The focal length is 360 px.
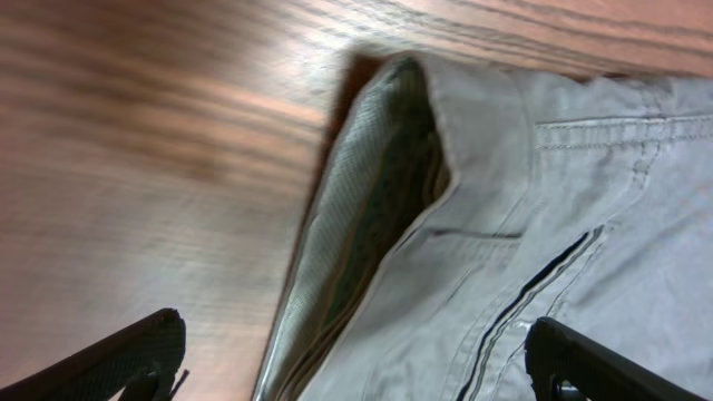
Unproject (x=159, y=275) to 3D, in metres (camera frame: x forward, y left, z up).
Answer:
(0.142, 0.078, -0.029)

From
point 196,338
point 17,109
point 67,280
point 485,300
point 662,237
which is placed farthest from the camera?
point 662,237

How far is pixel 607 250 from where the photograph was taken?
19.7cm

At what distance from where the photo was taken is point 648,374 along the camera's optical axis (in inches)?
2.50

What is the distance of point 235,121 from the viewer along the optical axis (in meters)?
0.127

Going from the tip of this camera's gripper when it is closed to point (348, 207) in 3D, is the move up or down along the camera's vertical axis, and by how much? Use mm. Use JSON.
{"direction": "up", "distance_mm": 31}

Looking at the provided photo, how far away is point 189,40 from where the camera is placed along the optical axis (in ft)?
0.373

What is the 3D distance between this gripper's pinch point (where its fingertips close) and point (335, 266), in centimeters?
6.3

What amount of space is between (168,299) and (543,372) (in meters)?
0.136

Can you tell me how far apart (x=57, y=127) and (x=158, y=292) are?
0.228 feet

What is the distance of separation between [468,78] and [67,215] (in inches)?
5.94

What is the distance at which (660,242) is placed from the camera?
0.676 ft

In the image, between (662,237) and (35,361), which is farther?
(662,237)

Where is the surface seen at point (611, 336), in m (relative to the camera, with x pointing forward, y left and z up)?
(0.229, -0.162, -0.087)

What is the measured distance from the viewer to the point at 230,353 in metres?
0.165

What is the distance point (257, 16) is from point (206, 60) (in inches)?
0.87

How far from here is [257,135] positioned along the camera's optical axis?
0.428 ft

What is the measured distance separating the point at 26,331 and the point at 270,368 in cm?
9.7

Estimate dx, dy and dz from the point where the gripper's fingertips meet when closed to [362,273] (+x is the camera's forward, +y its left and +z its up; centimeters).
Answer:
(6.5, -0.3, 0.2)

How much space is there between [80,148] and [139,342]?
7.8cm

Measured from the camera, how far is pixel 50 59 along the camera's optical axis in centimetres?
10.7

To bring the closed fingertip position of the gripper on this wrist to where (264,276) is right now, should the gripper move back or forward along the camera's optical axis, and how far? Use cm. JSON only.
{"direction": "forward", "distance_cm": 5.9}

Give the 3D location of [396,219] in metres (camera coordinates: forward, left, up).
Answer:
(0.155, -0.016, -0.008)

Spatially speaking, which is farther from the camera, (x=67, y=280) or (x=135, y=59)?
(x=67, y=280)

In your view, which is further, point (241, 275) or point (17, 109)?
point (241, 275)

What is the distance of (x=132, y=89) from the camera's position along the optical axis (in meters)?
0.115

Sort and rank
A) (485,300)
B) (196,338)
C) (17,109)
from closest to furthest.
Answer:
1. (17,109)
2. (196,338)
3. (485,300)
